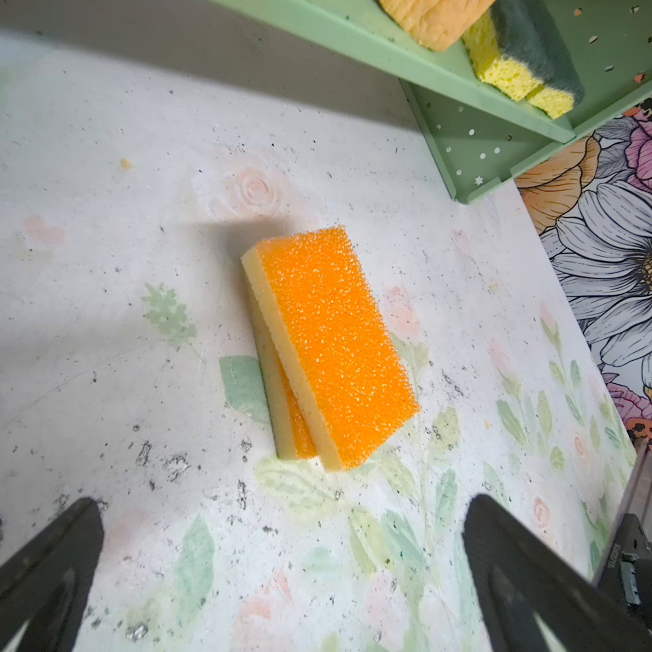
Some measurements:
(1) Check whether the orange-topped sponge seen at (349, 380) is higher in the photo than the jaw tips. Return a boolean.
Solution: true
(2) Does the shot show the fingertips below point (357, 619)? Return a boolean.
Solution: false
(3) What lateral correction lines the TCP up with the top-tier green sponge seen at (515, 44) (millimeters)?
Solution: right 125 millimeters
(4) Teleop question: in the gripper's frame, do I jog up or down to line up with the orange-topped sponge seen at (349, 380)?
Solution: down
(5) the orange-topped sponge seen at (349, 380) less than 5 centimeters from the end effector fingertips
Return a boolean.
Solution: false
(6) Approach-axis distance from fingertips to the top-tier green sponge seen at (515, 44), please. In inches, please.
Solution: 6.8 inches
